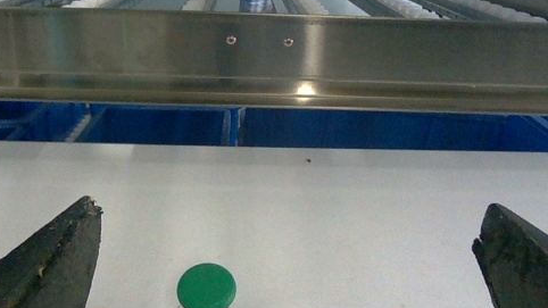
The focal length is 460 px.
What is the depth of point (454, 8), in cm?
79.5
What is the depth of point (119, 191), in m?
0.469
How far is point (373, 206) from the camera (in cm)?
46.9
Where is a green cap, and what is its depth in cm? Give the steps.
Pixel: (207, 285)
Opposite edges: (177, 289), (235, 289)
Span in the image = 235 - 177 = 58 px
True span ~ 3.7 cm
Depth = focal length * true span / span in the image = 460 * 3.7 / 58 = 29.3 cm
